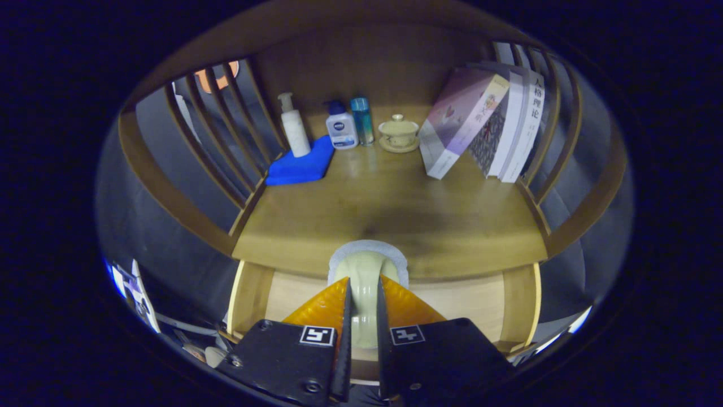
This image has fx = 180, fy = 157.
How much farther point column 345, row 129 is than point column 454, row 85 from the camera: 5 inches.
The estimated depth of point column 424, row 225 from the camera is 10 inches.
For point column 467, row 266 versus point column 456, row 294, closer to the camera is point column 467, row 266.
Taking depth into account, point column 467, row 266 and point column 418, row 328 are 7 inches apart.
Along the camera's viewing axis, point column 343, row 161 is 15 inches out.
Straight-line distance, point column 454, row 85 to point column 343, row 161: 12 inches.
